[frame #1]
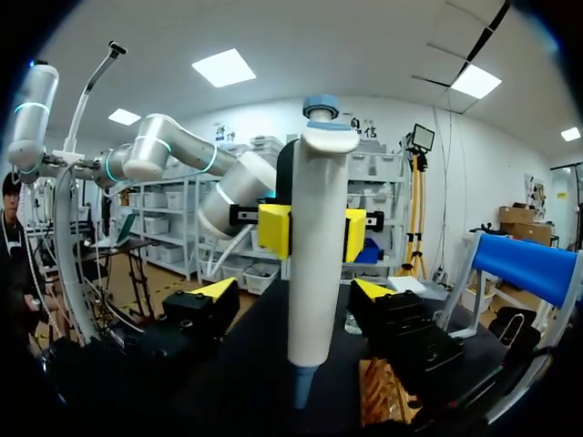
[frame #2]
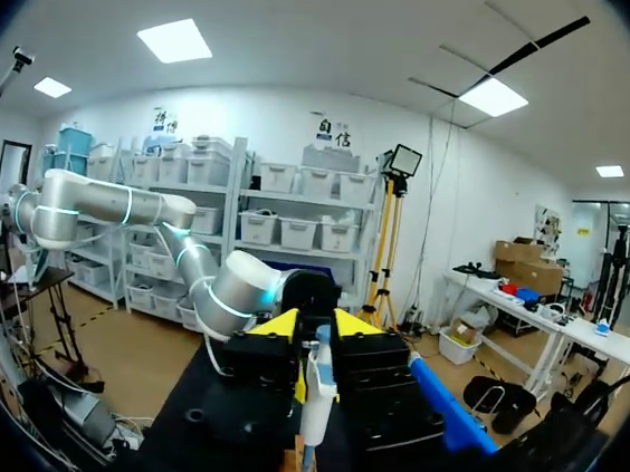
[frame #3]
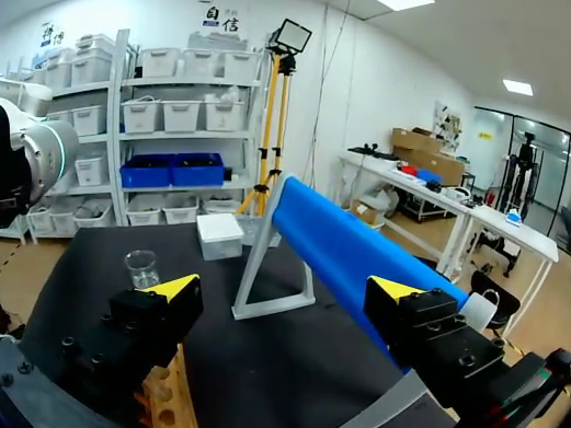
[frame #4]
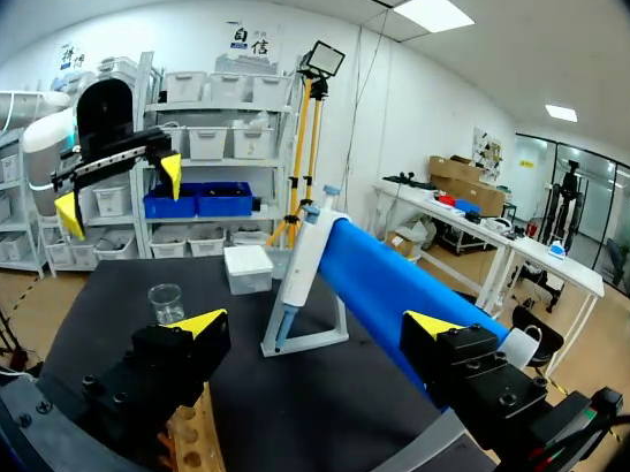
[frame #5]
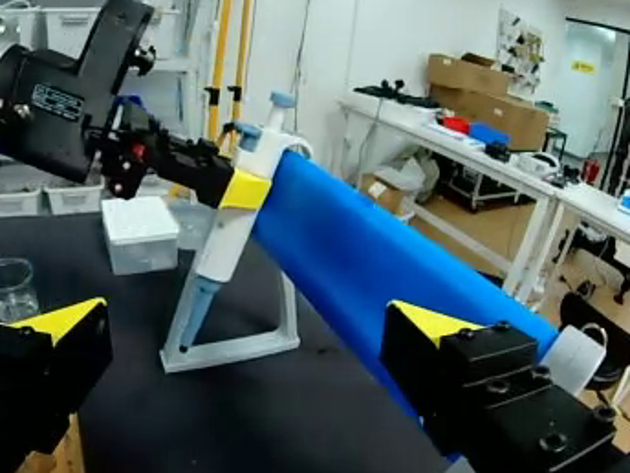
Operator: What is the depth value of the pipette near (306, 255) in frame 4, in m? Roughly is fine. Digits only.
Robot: 0.3
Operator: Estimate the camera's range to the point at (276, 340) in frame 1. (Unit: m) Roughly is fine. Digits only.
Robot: 0.4
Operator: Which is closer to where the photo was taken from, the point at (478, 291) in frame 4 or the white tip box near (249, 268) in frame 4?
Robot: white tip box near (249, 268) in frame 4
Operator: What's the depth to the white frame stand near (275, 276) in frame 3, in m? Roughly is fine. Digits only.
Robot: 0.5
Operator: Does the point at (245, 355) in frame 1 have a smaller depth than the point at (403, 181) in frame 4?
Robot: yes
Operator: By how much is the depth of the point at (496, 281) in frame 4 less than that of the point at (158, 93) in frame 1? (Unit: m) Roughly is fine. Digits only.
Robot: 0.6
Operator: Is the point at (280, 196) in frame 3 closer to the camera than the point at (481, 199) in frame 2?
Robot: yes
